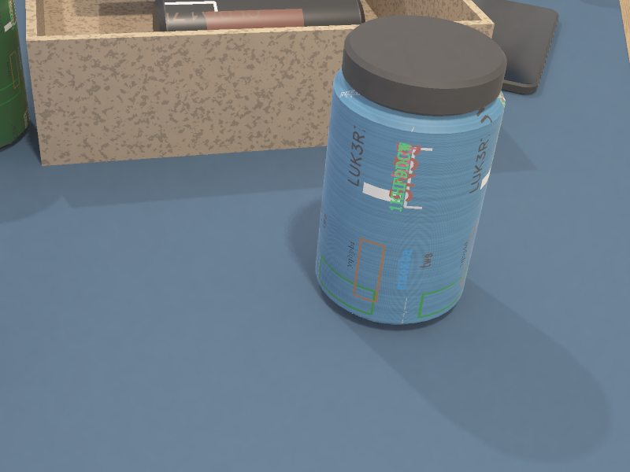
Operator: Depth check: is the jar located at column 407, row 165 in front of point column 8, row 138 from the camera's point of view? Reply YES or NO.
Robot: YES
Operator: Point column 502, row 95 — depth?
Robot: approximately 37.4 cm
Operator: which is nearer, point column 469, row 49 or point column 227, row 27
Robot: point column 469, row 49
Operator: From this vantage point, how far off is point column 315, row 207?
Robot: approximately 48.6 cm
